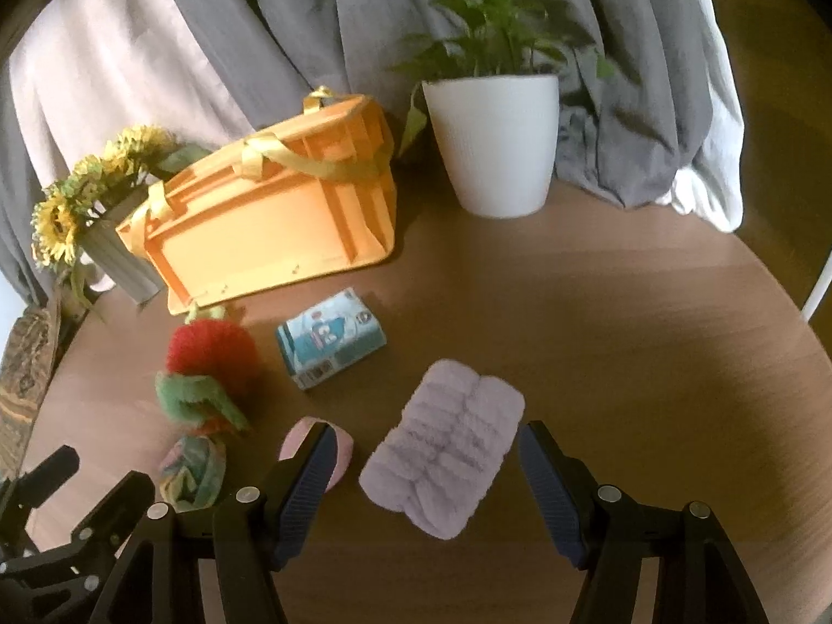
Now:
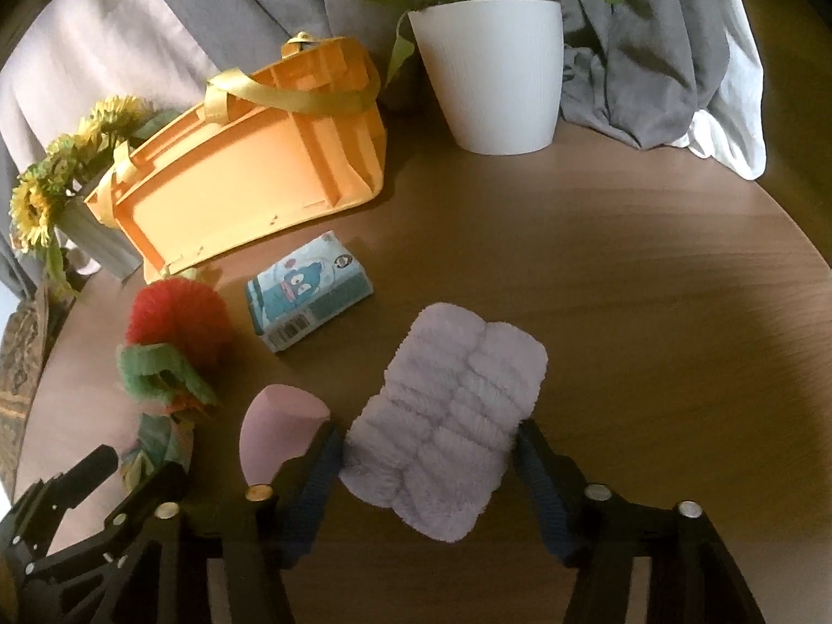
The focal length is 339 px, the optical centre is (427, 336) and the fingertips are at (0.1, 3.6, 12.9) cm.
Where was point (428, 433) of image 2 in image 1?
[434, 456]
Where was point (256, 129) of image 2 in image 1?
[286, 188]
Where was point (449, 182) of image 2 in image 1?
[452, 242]
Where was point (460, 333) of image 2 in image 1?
[460, 383]
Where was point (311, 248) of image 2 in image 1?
[335, 303]
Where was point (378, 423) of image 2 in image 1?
[397, 448]
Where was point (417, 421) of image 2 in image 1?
[425, 447]
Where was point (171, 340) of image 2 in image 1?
[212, 374]
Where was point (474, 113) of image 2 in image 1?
[477, 180]
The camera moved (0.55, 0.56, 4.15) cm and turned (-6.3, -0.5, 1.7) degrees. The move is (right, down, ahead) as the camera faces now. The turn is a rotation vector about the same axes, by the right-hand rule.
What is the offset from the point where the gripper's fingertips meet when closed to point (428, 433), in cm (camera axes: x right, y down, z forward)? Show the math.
In image 1: (434, 456)
Lens distortion: too large to triangulate
Depth by eye ≈ 10.9 cm
Right of the camera = (x − centre x) × depth / focal length = (428 − 427) × 10.9 / 339 = 0.0 cm
Down from the camera = (y − centre y) × depth / focal length = (433 − 336) × 10.9 / 339 = 3.1 cm
Offset = (right, down, depth) − fingertips = (0.0, 3.1, 10.9) − (0.1, 3.6, 12.9) = (-0.1, -0.5, -2.0) cm
Between the fingers? yes
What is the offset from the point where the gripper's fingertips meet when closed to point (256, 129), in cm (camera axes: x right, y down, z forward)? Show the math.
In image 1: (286, 188)
Lens distortion: too large to triangulate
Depth by eye ≈ 18.9 cm
Right of the camera ≈ -12.5 cm
Down from the camera ≈ -15.1 cm
Offset = (right, down, depth) − fingertips = (-12.5, -15.1, 18.9) − (0.1, 3.6, 12.9) = (-12.6, -18.7, 6.0) cm
Between the fingers? no
